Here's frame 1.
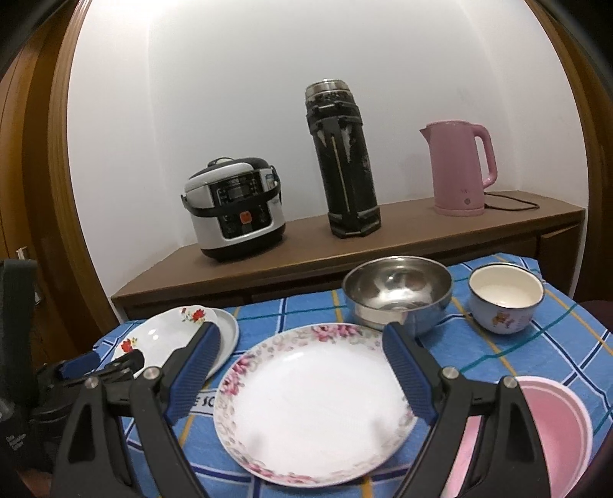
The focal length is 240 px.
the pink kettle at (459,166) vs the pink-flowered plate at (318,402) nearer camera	pink-flowered plate
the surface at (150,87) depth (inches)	23.3
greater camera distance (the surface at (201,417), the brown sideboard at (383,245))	brown sideboard at (383,245)
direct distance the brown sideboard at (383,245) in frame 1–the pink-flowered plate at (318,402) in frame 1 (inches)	11.2
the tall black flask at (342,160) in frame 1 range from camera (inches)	15.5
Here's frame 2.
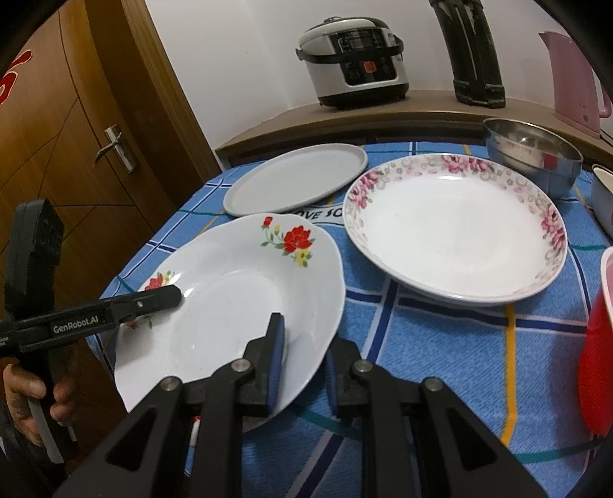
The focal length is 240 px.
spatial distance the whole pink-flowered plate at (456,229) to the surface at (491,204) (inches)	2.1
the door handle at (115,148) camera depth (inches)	17.0
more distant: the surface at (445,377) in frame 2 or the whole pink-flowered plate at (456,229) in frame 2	whole pink-flowered plate at (456,229) in frame 2
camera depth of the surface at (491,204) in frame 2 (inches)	5.7
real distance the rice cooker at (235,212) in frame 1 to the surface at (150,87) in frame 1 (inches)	30.4
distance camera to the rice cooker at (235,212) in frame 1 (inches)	17.4
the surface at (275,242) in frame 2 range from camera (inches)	6.9
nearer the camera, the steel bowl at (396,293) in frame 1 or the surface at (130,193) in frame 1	steel bowl at (396,293) in frame 1
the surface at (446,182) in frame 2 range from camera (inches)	7.2
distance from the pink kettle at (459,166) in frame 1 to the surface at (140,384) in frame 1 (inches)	24.2
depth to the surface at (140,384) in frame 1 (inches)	2.4
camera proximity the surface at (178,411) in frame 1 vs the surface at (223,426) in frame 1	surface at (178,411) in frame 1
